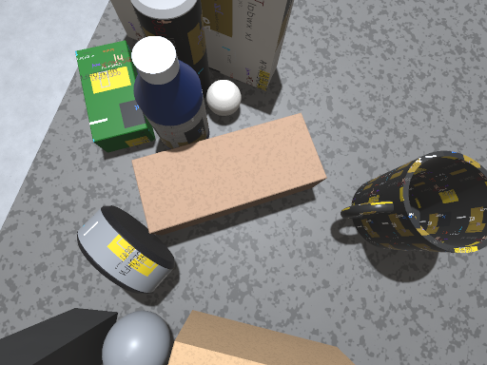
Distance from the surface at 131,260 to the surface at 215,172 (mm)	105
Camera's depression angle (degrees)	77
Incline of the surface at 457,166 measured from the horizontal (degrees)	90
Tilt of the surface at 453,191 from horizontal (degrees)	90
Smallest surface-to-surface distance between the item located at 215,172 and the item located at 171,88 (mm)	6
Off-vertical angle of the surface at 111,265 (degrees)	76
